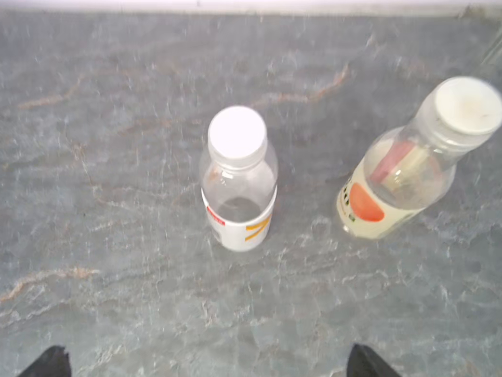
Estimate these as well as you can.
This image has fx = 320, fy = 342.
Reaching the white cap means the fingers travel sixteen centimetres right, four centimetres up and thirteen centimetres forward.
The distance separating the orange-marked bottle @ column 391, row 183 from the fingertips is twenty-two centimetres.
The gap from the gripper tips to the white-label bottle @ column 239, row 197 is around sixteen centimetres.
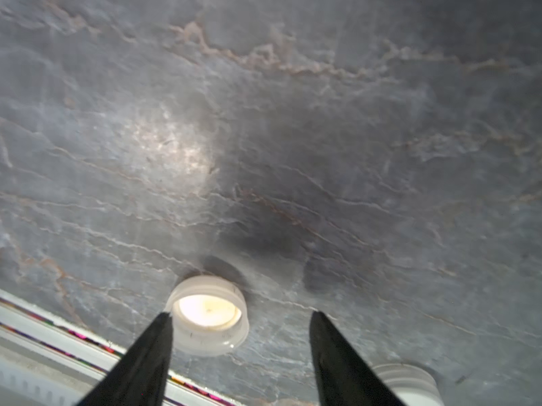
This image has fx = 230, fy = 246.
The distance separating the upturned cap from the fingertips is three centimetres.
